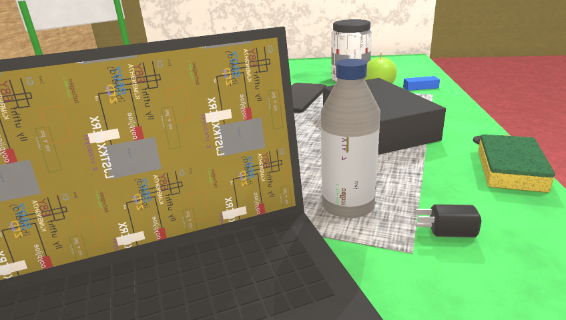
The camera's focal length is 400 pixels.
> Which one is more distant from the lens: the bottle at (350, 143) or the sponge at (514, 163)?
The sponge.
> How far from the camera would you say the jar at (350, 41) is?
81.5 cm.
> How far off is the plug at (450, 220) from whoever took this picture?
38.3 cm.
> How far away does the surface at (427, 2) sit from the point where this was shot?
100.8 cm.
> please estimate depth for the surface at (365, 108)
38.4 cm.
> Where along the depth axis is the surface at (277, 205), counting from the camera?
41.7 cm.
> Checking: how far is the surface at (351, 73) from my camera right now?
37.6 cm.
